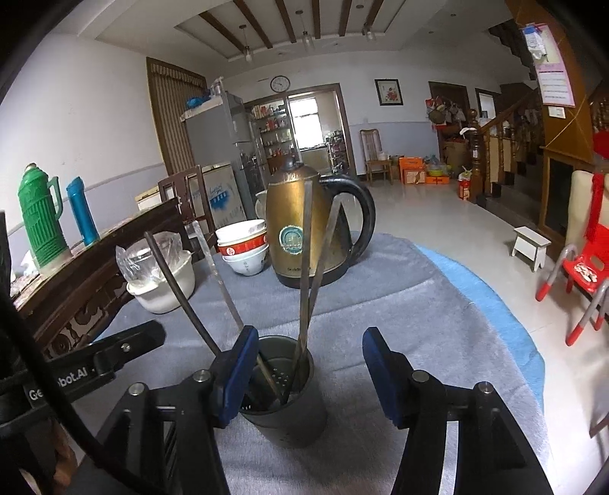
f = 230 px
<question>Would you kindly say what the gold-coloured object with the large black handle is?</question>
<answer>A kettle</answer>
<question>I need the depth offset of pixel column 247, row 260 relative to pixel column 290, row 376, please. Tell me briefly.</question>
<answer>0.292 m farther.</answer>
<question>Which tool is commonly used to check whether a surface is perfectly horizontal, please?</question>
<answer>A spirit level</answer>
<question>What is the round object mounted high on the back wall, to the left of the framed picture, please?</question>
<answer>It is a wall clock.</answer>
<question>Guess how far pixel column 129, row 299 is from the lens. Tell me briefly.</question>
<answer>Approximately 0.551 m.</answer>
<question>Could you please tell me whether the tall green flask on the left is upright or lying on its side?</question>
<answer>Upright</answer>
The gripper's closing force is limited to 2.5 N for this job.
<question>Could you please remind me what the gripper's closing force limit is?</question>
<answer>2.5 N</answer>
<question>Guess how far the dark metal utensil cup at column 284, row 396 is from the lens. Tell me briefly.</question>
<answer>It's roughly 0.169 m from the lens.</answer>
